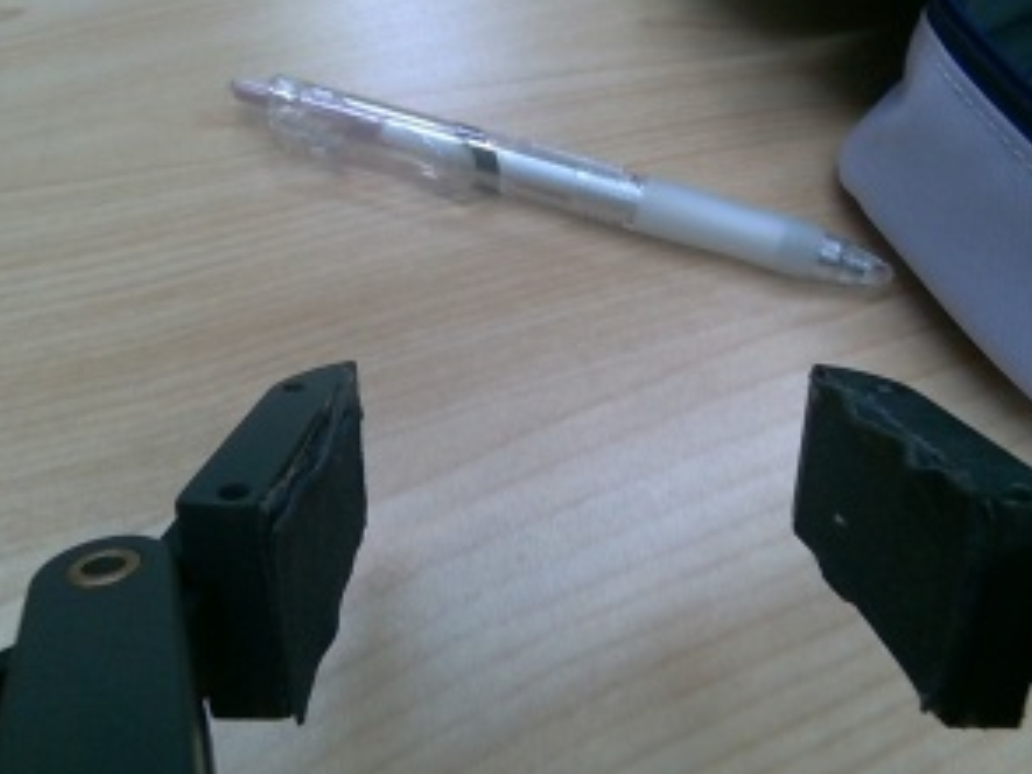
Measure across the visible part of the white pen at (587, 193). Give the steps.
Real span ~ 14.7 cm
Opposite edges: (242, 101), (891, 275)
Span in pixels = sqrt((891 - 242)**2 + (275 - 101)**2) = 672 px
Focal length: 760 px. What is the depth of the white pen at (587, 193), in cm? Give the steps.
Depth = focal length * real span / span in pixels = 760 * 14.7 / 672 = 16.6 cm
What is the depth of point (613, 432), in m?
0.143
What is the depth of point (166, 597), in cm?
6.6
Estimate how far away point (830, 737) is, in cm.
11.9
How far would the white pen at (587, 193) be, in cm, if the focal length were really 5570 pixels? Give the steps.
Depth = focal length * real span / span in pixels = 5570 * 14.7 / 672 = 121.8 cm
